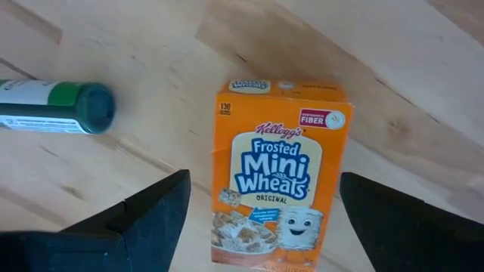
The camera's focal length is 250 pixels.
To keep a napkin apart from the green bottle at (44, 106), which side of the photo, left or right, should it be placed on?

right

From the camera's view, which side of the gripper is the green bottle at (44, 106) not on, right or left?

right

